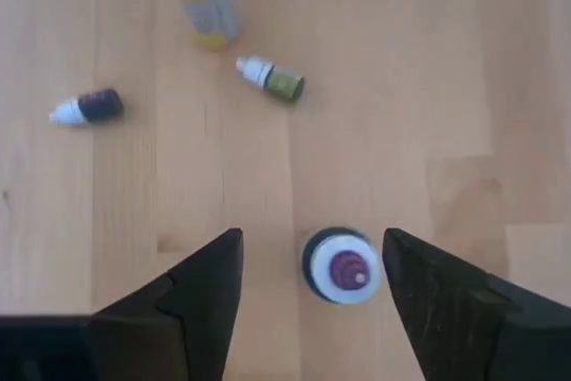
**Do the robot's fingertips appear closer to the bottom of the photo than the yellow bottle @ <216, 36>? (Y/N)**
Y

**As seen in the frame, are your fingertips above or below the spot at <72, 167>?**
below

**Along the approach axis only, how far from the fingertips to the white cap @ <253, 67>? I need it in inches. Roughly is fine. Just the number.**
6

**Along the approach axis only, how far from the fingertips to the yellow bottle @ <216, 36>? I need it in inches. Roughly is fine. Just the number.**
6

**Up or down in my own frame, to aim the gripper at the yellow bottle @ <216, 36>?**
up

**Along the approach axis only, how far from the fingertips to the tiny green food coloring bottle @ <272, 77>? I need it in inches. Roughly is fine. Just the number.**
6

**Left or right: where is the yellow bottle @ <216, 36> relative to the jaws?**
left

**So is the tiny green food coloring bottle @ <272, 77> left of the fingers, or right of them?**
left

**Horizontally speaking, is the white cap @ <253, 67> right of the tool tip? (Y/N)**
N

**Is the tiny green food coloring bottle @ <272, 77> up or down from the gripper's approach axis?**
up

